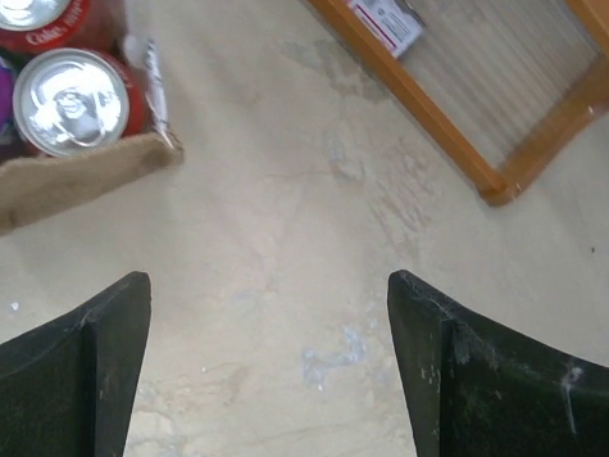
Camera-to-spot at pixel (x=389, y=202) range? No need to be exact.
409 millimetres
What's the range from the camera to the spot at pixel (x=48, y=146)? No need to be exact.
238 millimetres
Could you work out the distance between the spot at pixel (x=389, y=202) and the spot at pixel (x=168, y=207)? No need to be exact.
173 millimetres
